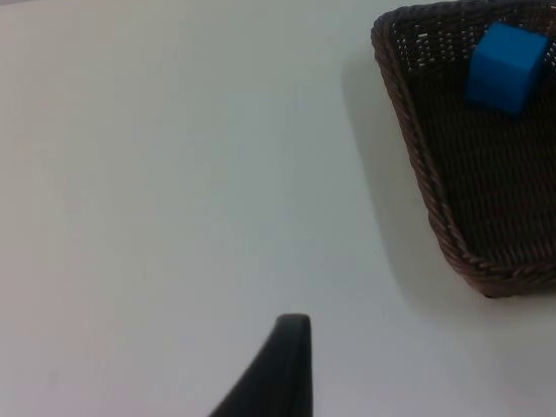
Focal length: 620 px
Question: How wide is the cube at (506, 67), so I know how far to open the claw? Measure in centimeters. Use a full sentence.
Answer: Measured across, the cube at (506, 67) comes to 5.9 cm.

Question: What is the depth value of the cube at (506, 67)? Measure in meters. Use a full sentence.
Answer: The distance from the camera to the cube at (506, 67) is 0.513 m.

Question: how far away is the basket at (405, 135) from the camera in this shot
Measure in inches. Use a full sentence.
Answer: The basket at (405, 135) appears at a camera distance of 18.4 in.

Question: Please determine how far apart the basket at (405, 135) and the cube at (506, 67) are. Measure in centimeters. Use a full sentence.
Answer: The vector from the basket at (405, 135) to the cube at (506, 67) has a length of 11.6 cm.

